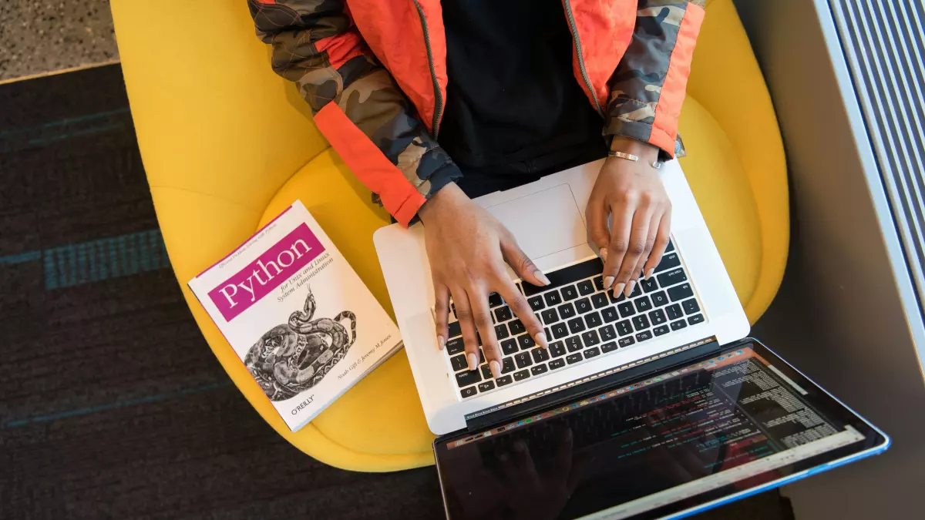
I'm about to grab the book cover. How wide is it? A rough figure will do. Reply in plain English.
=> The width across the book cover works out to 17 cm.
Wider than 60 cm? I mean the laptop at 610,376.
=> No.
longest dimension the laptop hinge
A rough figure will do. Reply in plain English.
=> The actual length of the laptop hinge is close to 29 cm.
what length is the spacebar key at 567,276
A rough figure will do. Reply in plain English.
=> Along its longest axis, the spacebar key at 567,276 measures 9 cm.
